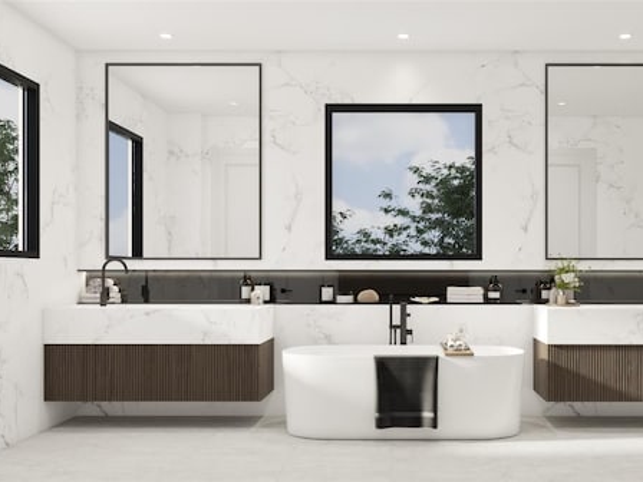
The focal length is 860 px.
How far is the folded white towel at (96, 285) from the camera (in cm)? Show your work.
Edges: (86, 287), (117, 287)
Actual size ≈ 22.7 cm
Apparent size = 117 − 86 = 31 px
Distance from the camera = focal length × actual size / apparent size = 860 × 22.7 / 31 = 629.7 cm
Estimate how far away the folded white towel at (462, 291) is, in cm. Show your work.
Edges: (446, 291), (484, 291)
Actual size ≈ 27.8 cm
Apparent size = 484 − 446 = 38 px
Distance from the camera = focal length × actual size / apparent size = 860 × 27.8 / 38 = 629.2 cm
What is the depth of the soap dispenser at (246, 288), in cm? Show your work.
Edges: (248, 274), (244, 302)
Actual size ≈ 20.2 cm
Apparent size = √((248 − 244)² + (302 − 274)²) = 28 px
Distance from the camera = focal length × actual size / apparent size = 860 × 20.2 / 28 = 620.4 cm
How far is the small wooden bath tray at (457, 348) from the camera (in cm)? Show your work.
Edges: (441, 348), (472, 349)
Actual size ≈ 19.6 cm
Apparent size = √((472 − 441)² + (349 − 348)²) = 31 px
Distance from the camera = focal length × actual size / apparent size = 860 × 19.6 / 31 = 543.7 cm
